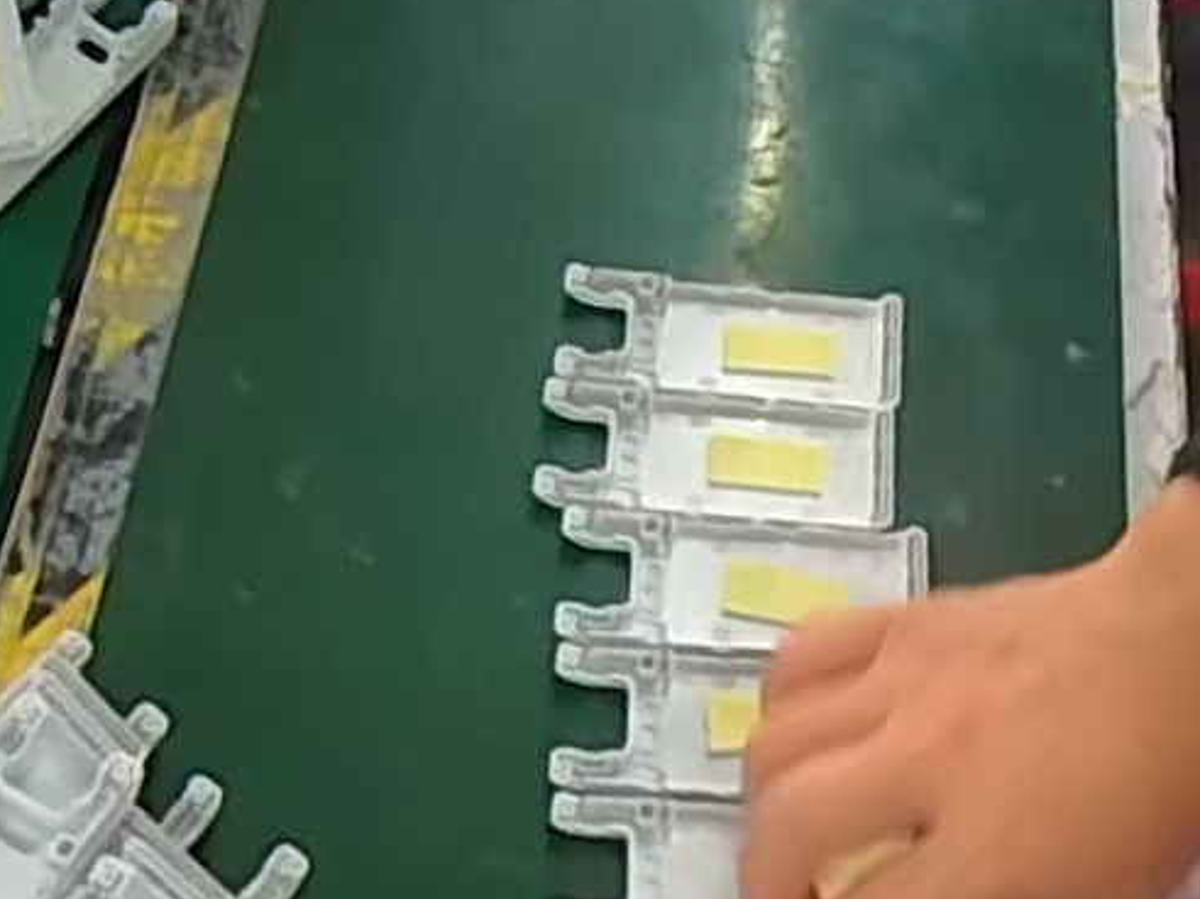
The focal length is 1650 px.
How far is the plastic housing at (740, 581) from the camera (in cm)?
48.0
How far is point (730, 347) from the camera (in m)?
0.51
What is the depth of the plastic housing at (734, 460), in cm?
49.9
